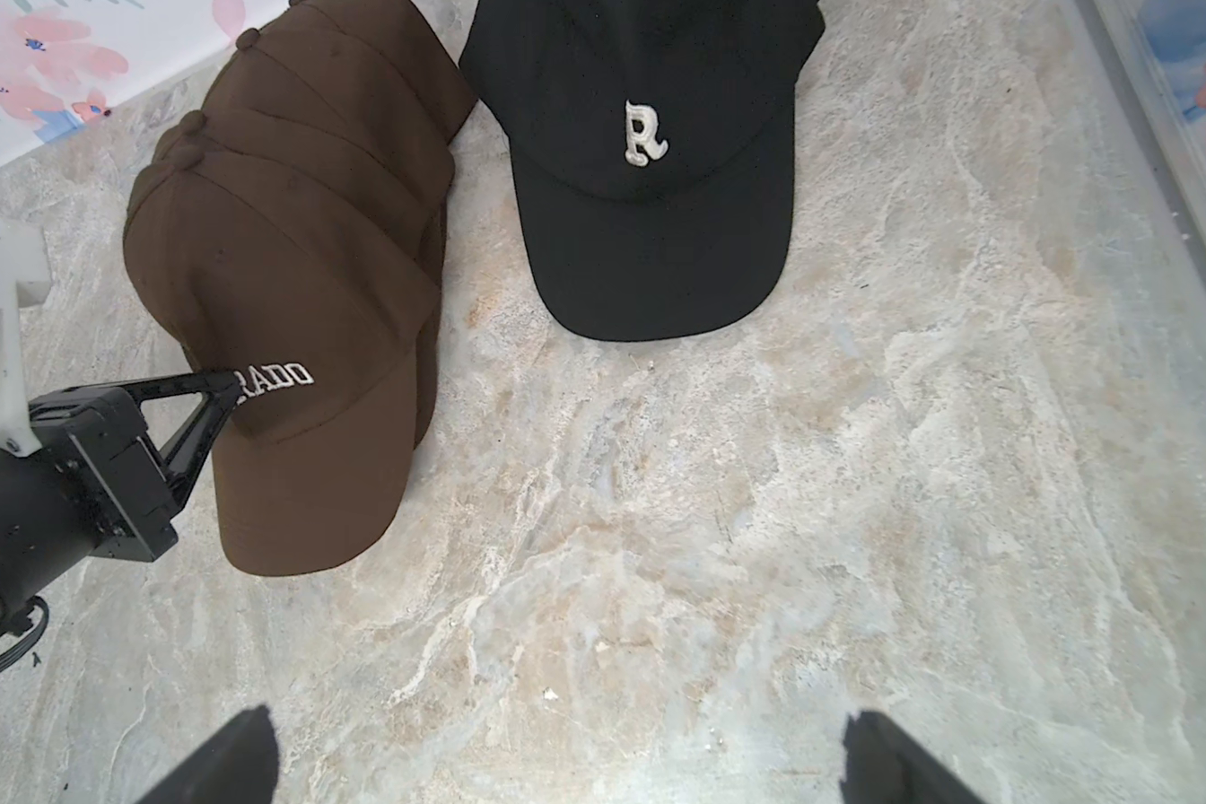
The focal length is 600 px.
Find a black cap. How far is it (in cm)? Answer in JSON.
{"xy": [646, 30], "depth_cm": 29.8}
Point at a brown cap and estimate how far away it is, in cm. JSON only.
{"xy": [287, 202], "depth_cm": 33.2}
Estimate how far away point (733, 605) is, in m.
0.348
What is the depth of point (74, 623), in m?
0.483
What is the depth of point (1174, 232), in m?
0.319
